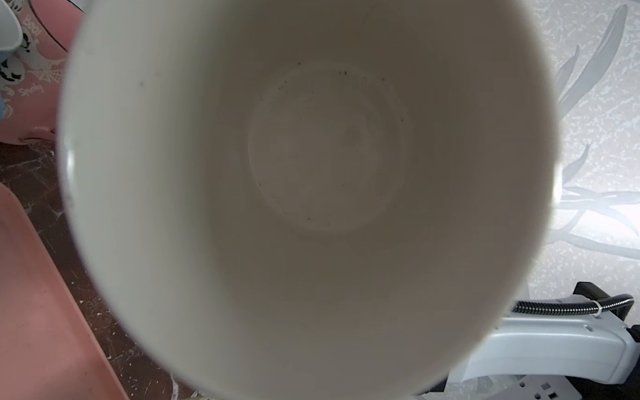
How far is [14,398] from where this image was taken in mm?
213

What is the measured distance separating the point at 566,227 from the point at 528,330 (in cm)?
47.3

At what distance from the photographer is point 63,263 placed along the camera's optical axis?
0.29m

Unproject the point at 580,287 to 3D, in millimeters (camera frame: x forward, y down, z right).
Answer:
(371, 91, 295)

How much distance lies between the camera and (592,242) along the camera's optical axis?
2.120ft

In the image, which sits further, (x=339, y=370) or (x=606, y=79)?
(x=606, y=79)

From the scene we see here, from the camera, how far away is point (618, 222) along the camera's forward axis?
63.7 centimetres

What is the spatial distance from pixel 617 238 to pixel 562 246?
0.10 m

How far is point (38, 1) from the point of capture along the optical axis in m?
0.25

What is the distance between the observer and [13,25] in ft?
0.75

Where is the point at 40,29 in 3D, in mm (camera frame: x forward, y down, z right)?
(237, -127, -223)

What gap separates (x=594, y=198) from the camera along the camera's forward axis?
2.100ft

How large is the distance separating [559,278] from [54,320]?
0.81 meters

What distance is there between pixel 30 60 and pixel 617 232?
928mm

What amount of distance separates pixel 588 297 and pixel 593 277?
0.40 metres

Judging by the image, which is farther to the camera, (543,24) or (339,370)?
(543,24)

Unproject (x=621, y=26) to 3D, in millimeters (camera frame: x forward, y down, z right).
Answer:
(608, -319, 589)

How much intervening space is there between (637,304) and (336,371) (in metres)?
0.86

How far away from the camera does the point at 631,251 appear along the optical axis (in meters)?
0.64

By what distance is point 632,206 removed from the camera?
0.63m
